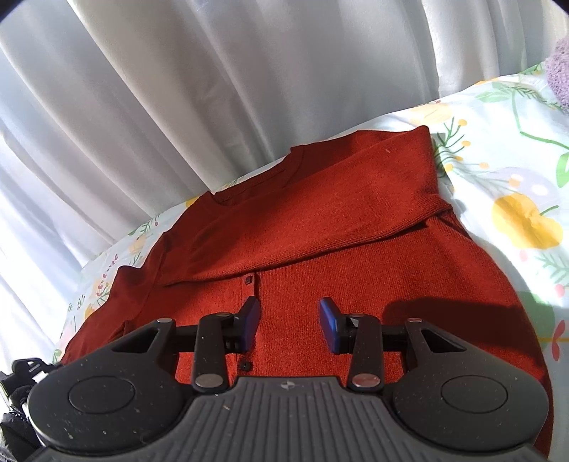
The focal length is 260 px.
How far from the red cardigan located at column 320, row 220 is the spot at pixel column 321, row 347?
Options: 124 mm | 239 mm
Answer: 124 mm
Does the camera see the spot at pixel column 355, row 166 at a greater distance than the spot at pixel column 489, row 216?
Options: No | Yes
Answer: Yes
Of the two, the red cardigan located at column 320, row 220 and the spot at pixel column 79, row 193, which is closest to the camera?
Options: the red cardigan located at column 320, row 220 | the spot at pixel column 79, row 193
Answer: the red cardigan located at column 320, row 220
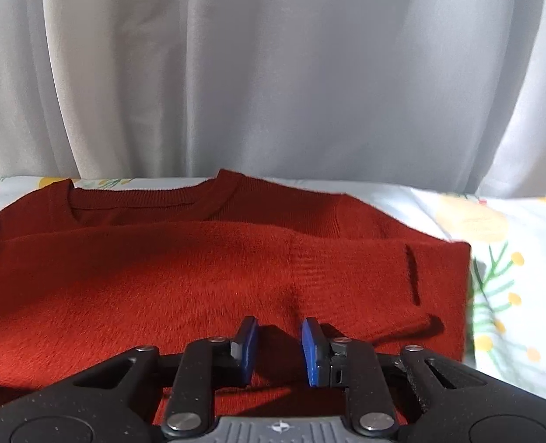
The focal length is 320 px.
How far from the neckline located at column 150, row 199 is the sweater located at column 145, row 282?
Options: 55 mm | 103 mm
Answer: 103 mm
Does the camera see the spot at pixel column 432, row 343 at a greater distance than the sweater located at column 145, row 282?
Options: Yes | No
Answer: No
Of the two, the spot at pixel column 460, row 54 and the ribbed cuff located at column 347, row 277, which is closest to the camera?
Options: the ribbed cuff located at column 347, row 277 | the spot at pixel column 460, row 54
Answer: the ribbed cuff located at column 347, row 277
